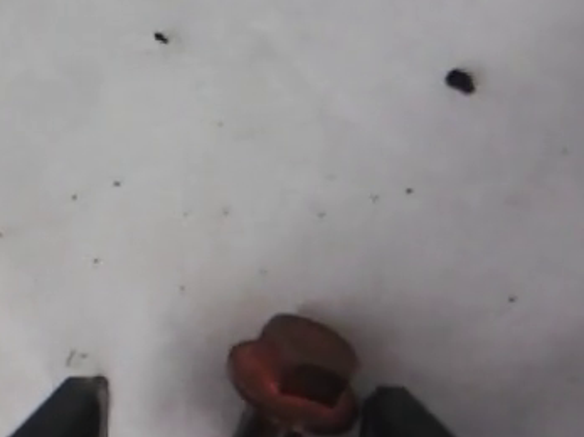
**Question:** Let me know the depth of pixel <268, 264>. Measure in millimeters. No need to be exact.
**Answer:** 130mm

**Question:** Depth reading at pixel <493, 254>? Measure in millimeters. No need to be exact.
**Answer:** 121mm

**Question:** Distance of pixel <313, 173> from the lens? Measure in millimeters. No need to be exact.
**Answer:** 127mm

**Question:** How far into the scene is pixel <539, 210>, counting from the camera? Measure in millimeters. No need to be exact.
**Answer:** 119mm

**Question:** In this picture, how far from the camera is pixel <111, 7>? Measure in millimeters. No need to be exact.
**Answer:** 132mm

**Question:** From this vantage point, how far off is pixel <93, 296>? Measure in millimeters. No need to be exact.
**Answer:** 137mm

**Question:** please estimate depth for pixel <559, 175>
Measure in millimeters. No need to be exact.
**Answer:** 118mm

